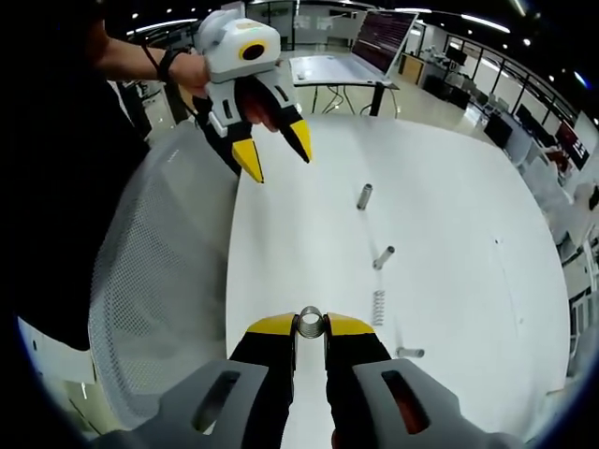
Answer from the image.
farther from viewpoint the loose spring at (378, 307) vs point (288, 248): point (288, 248)
